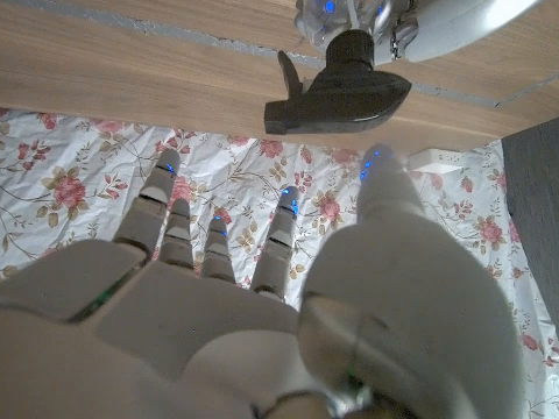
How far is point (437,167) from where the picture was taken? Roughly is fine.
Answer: Somewhere near 84 cm.
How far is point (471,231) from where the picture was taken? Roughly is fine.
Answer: Somewhere near 87 cm.
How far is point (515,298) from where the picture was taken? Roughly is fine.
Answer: Somewhere near 84 cm.
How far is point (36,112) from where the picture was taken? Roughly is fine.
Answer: Somewhere near 47 cm.
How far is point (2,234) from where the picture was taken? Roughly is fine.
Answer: Somewhere near 42 cm.
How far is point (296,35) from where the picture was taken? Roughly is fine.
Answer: Somewhere near 37 cm.
